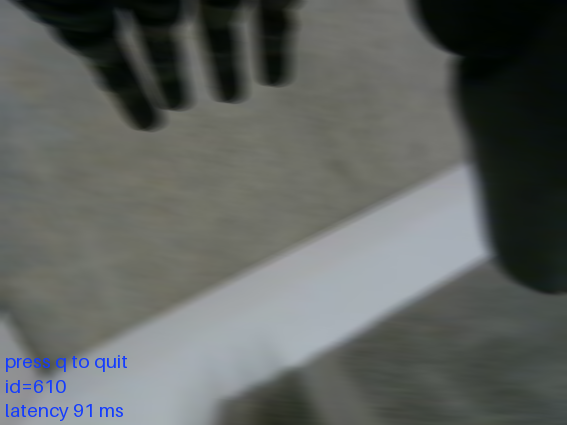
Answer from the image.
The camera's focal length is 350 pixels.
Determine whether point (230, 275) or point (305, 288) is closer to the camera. point (305, 288)
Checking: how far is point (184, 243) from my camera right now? approx. 23.5 inches
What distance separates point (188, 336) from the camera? approx. 18.9 inches
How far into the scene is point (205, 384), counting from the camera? approx. 14.7 inches
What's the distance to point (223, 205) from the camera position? approx. 24.2 inches
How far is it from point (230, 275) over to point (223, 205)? approx. 4.9 inches
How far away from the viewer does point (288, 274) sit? approx. 21.7 inches
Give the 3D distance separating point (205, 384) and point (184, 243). approx. 10.8 inches
